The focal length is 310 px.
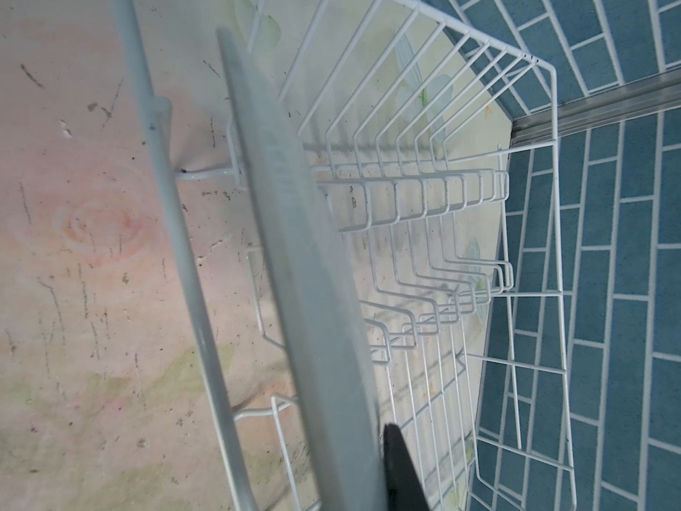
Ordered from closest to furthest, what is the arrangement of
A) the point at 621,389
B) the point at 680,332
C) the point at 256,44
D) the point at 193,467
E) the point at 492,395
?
the point at 193,467
the point at 256,44
the point at 680,332
the point at 621,389
the point at 492,395

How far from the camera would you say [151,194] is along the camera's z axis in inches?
7.48

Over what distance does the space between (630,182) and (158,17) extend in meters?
0.55

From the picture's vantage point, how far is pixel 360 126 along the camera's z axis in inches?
10.88

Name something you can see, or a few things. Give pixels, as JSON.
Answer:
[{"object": "dish rack", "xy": [535, 64]}]

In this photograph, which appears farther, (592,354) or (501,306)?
(501,306)

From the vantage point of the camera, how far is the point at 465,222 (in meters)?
0.39

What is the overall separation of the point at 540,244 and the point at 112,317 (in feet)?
1.76

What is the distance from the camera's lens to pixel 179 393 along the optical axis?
197 mm

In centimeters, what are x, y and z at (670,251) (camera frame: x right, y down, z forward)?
(41.0, -0.5, 34.5)

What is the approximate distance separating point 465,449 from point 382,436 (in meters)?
0.40

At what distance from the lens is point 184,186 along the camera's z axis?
0.20 meters

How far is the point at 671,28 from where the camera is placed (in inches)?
12.52

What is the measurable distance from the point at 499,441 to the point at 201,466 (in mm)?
436

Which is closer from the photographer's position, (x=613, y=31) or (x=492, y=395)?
(x=613, y=31)

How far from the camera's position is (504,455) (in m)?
0.44

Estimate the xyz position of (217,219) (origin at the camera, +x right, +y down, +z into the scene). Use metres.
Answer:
(-0.079, -0.022, 0.211)

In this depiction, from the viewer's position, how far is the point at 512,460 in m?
0.43
